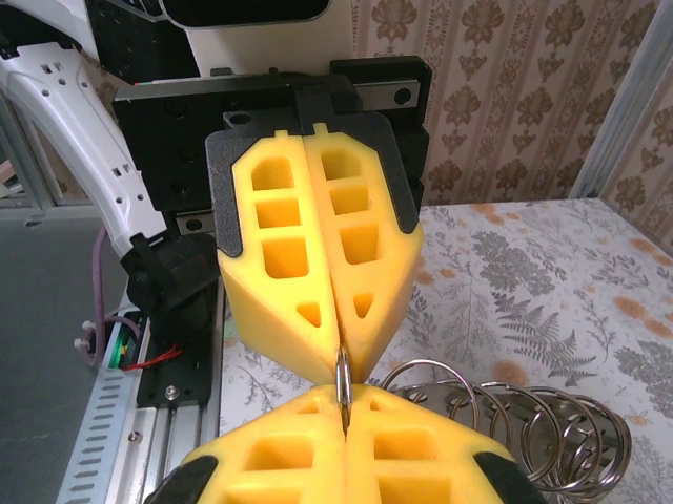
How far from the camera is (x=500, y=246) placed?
2.163 ft

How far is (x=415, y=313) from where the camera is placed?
21.05 inches

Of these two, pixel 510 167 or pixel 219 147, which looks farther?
pixel 510 167

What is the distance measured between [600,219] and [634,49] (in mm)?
294

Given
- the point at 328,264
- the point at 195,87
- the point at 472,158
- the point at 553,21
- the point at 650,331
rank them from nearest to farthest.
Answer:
the point at 328,264, the point at 195,87, the point at 650,331, the point at 553,21, the point at 472,158

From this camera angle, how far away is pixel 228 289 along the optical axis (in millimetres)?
98

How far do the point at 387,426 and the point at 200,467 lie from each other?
0.03m

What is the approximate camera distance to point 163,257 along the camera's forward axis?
38.1 centimetres

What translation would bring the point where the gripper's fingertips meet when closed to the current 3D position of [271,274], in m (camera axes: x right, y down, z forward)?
(-0.018, -0.030, 0.008)

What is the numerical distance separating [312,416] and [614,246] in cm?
76.0

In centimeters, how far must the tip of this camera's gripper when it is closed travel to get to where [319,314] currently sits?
2.2

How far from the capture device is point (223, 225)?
0.322 ft

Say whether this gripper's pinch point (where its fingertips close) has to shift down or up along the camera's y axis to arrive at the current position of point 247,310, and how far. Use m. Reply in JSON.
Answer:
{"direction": "up", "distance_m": 0.022}

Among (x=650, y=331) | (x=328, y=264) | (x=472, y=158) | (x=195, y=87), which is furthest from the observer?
(x=472, y=158)

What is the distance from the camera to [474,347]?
49.6 cm

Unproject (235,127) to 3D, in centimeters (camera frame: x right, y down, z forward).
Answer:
(-2.9, -3.4, 11.3)

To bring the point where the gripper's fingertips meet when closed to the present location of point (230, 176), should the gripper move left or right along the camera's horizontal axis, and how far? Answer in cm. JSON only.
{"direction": "left", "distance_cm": 2.9}

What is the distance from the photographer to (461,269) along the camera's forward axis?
1.997ft

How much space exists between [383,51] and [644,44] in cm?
45.1

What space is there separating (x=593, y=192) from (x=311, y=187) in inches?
36.57

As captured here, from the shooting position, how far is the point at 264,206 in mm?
102

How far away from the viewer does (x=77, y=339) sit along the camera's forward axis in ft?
1.48

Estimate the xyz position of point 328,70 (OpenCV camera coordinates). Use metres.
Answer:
(-0.004, -0.063, 0.142)

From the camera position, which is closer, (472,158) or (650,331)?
(650,331)

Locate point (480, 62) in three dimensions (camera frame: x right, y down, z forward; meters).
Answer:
(0.230, -0.311, 0.668)

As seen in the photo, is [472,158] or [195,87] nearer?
[195,87]

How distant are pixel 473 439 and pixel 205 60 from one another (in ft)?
0.41
